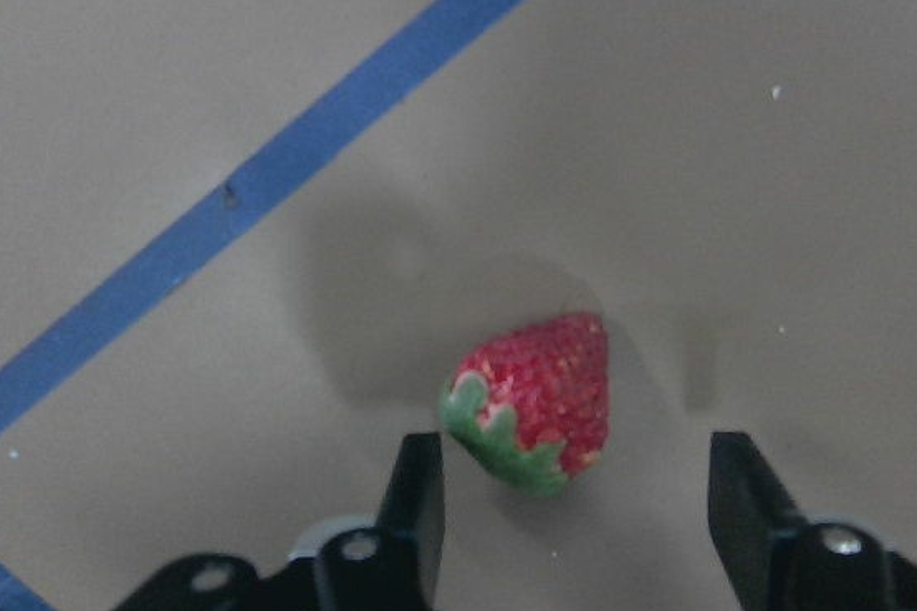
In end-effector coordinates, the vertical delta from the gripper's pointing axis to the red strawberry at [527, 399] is 2.2 cm up.
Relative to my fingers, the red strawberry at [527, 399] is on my left.
